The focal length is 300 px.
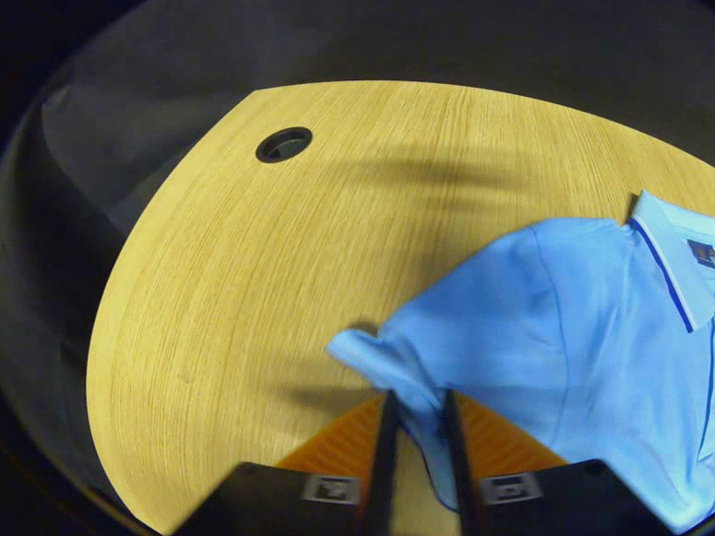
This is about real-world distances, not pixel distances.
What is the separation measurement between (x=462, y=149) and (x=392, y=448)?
23.7 cm

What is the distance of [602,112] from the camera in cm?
20.3

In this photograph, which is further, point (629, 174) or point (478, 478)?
point (629, 174)

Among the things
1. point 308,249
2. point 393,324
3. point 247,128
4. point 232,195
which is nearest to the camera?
point 393,324

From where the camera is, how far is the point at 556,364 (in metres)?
0.125

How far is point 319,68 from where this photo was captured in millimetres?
284

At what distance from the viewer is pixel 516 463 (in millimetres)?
66

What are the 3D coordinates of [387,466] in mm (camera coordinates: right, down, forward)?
(6, 76, 79)

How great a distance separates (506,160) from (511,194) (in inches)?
1.64

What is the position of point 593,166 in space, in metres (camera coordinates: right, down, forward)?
(0.202, -0.108, 0.185)

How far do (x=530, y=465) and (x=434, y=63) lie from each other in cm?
37.2

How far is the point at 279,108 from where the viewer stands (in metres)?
0.300

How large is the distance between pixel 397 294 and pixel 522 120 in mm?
234

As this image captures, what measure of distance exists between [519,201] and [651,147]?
9.58 inches

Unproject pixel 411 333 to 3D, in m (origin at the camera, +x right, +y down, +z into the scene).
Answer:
(0.028, 0.039, 0.151)

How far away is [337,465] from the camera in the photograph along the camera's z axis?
7.8 cm

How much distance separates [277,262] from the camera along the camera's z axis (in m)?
0.195

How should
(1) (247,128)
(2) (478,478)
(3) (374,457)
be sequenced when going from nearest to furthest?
(2) (478,478), (3) (374,457), (1) (247,128)

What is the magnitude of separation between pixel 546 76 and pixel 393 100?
0.170 m

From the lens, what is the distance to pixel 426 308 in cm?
15.6

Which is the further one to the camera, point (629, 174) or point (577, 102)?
point (577, 102)

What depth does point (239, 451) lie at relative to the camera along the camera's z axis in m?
0.141

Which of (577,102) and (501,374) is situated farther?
(577,102)
